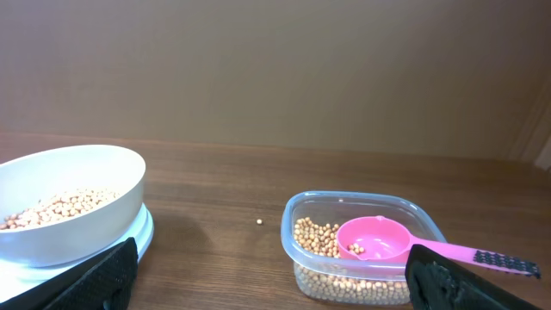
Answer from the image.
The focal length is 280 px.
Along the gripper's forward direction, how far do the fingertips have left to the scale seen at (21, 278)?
11.7 cm.
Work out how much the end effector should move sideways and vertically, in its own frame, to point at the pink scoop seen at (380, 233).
11.9 cm to the right; 13.8 cm down.
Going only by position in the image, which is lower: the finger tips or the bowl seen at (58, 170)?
The finger tips.
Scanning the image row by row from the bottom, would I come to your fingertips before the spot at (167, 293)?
No.
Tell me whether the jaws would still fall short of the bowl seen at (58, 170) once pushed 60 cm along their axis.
No.
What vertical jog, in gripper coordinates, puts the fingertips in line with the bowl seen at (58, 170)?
9.2 cm down.
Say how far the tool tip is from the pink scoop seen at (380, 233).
25.2 cm.
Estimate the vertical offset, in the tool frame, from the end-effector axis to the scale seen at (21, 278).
14.5 cm down.
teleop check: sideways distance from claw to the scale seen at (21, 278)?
23.8 cm to the left.
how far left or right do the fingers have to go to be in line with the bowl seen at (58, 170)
27.2 cm to the left.
